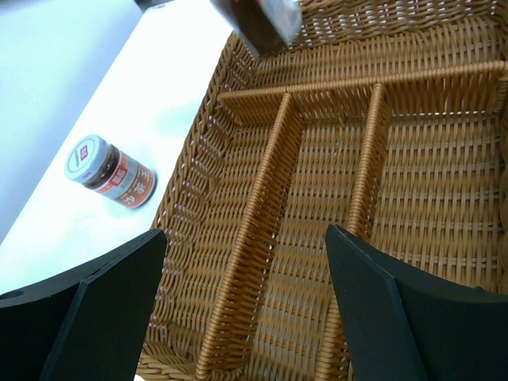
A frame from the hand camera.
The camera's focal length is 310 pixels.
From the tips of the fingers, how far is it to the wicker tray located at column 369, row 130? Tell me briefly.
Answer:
Roughly 14.4 cm.
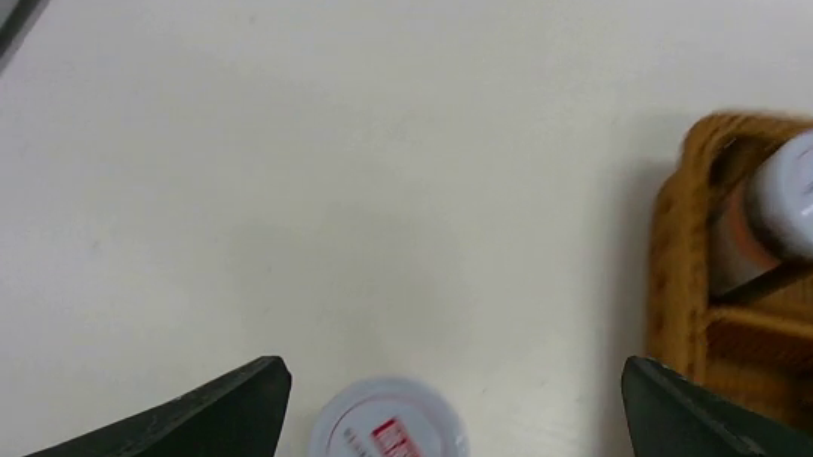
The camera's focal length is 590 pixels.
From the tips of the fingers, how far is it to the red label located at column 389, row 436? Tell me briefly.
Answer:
Roughly 8.5 cm.
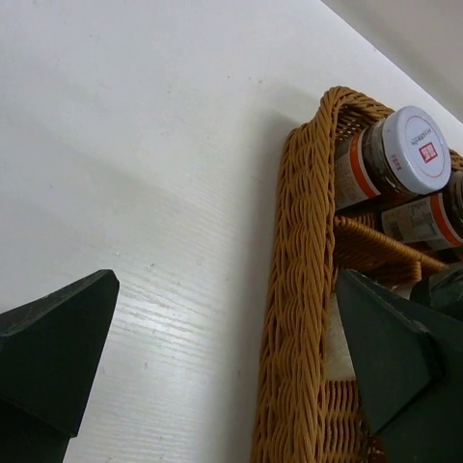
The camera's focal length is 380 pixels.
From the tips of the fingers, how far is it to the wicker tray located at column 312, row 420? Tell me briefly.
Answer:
Roughly 10.4 cm.
